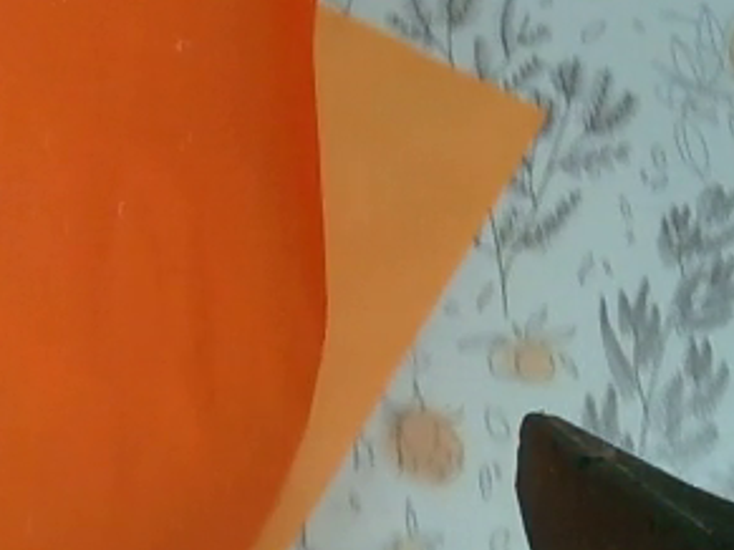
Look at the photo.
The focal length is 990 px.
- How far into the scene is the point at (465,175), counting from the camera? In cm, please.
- around 30.0 centimetres
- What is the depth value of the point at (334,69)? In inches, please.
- around 12.2 inches
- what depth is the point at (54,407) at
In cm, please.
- around 25.2 centimetres
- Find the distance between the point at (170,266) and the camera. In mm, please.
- around 273 millimetres
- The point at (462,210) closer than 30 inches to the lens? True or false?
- true
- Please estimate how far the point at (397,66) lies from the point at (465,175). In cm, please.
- around 4.2 centimetres
